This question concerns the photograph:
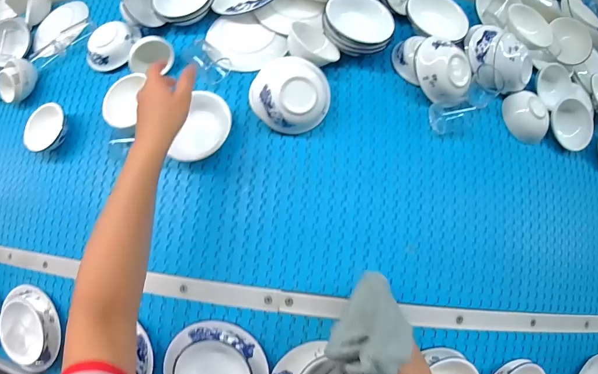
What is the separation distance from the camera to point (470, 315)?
487mm

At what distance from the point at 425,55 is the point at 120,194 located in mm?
473

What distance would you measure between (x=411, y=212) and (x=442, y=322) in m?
0.169

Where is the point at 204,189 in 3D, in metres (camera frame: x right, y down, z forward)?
(-0.141, 0.003, 0.536)

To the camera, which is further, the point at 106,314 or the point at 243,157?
the point at 243,157

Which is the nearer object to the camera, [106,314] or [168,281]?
[106,314]

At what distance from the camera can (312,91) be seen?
0.507 meters

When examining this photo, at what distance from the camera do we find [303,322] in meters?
0.487

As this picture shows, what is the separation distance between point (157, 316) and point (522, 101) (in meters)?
0.705

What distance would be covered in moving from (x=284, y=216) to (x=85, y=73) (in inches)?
19.27

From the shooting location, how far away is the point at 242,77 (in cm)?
58.7

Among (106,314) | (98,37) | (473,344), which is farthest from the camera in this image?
(98,37)

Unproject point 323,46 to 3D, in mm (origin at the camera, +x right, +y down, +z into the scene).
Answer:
(48, -238, 580)

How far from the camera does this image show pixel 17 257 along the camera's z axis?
51.2cm

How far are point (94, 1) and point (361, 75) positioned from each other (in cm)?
61.7

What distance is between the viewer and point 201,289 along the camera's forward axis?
0.498 m

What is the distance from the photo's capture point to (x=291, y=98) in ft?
1.633

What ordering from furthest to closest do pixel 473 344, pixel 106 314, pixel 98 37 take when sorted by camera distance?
pixel 98 37
pixel 473 344
pixel 106 314

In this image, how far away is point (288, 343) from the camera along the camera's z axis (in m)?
0.479

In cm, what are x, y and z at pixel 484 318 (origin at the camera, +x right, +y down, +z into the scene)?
(29.9, 18.8, 48.4)

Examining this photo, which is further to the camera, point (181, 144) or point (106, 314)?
point (181, 144)

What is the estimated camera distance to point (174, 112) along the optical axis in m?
0.390

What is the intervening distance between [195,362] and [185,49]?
52.9 cm
